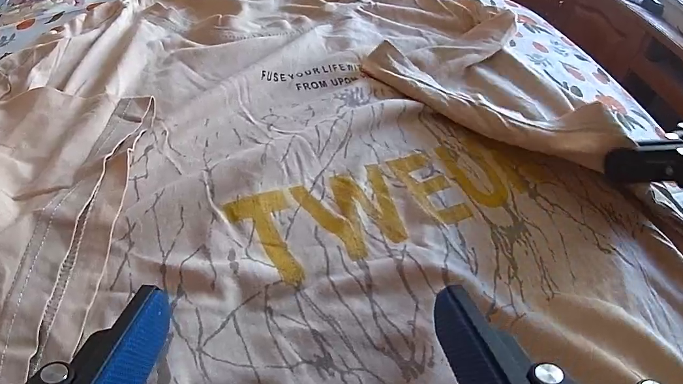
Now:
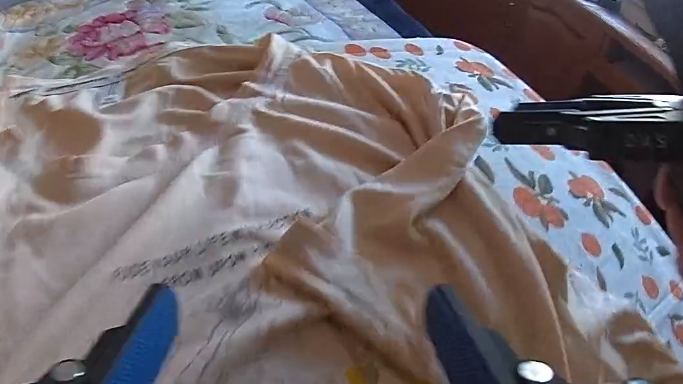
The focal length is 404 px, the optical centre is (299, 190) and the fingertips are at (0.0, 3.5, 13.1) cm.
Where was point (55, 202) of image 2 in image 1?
[202, 43]
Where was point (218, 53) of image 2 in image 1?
out of view
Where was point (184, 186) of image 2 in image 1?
[308, 40]
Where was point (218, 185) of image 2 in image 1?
[335, 41]
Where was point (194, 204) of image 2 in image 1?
[317, 49]
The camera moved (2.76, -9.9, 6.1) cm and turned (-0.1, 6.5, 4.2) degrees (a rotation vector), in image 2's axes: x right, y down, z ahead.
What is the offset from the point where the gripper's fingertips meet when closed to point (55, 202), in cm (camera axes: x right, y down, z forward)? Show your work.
Match in image 1: (202, 43)
Lens distortion: too large to triangulate
Estimated depth ≈ 18.0 cm
Right of the camera ≈ -12.5 cm
Down from the camera ≈ 0.6 cm
Offset = (right, down, depth) - fingertips = (-12.5, 0.6, 18.0) - (0.0, 3.5, 13.1) = (-12.5, -2.9, 4.9) cm
Between the fingers? no
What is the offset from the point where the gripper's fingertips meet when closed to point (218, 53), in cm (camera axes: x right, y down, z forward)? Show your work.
Match in image 1: out of view, so can't triangulate
Estimated depth ≈ 26.3 cm
Right of the camera ≈ -5.5 cm
Down from the camera ≈ -9.5 cm
Offset = (right, down, depth) - fingertips = (-5.5, -9.5, 26.3) - (0.0, 3.5, 13.1) = (-5.5, -13.0, 13.2) cm
Between the fingers? no
